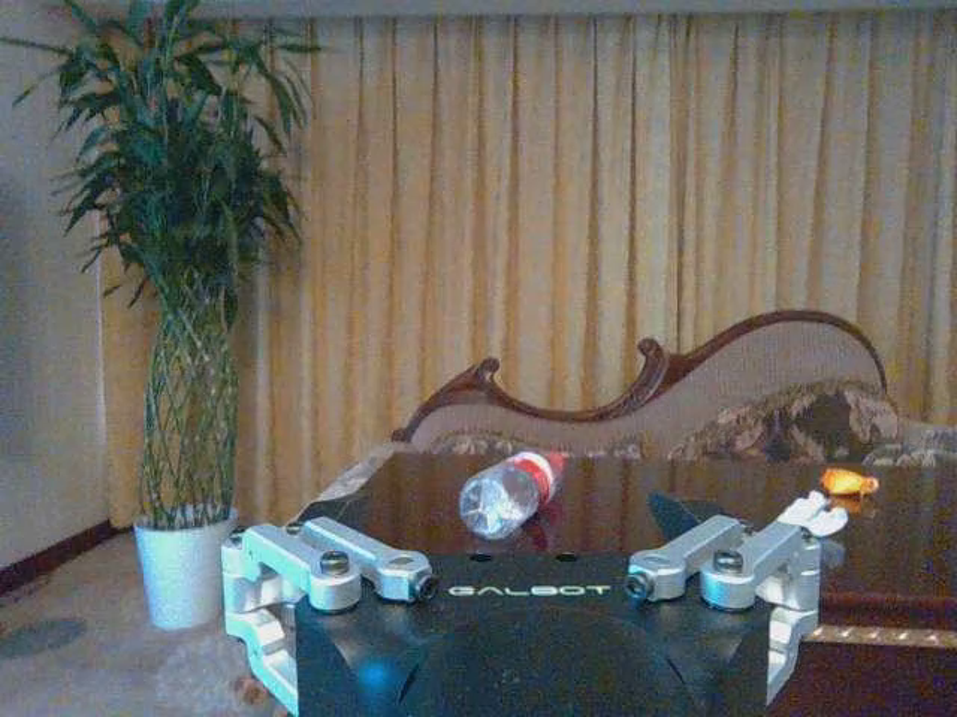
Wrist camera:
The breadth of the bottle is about 3 inches.
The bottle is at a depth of 22 inches.
